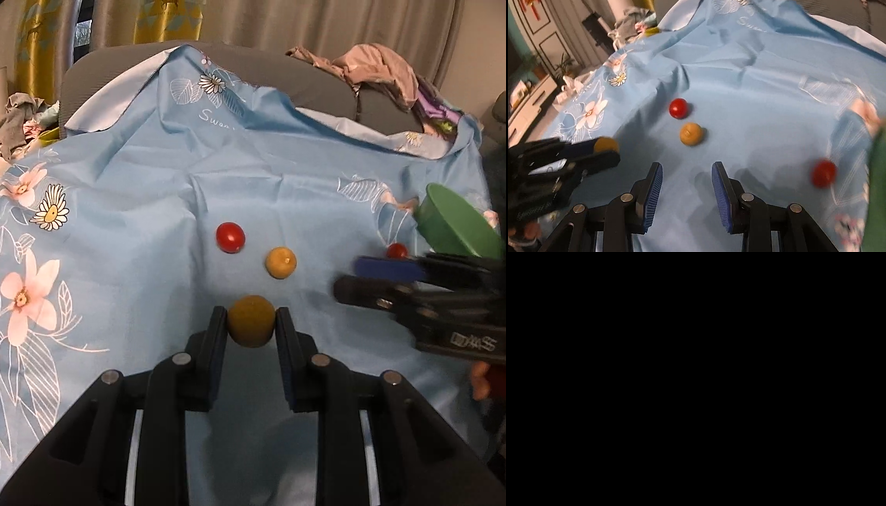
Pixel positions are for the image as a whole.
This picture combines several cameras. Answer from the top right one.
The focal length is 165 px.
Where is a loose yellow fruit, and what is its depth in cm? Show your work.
Pixel: (691, 134)
Endpoints: (680, 129), (702, 140)
Apparent size = √((702 - 680)² + (140 - 129)²) = 25 px
Actual size ≈ 2.8 cm
Distance = focal length × actual size / apparent size = 165 × 2.8 / 25 = 18.5 cm
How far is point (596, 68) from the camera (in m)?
1.686
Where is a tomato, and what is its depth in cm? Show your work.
Pixel: (678, 108)
Endpoints: (668, 108), (689, 108)
Apparent size = 689 - 668 = 21 px
Actual size ≈ 2.8 cm
Distance = focal length × actual size / apparent size = 165 × 2.8 / 21 = 22.0 cm
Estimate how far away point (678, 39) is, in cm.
40.7
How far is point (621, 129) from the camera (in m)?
0.198
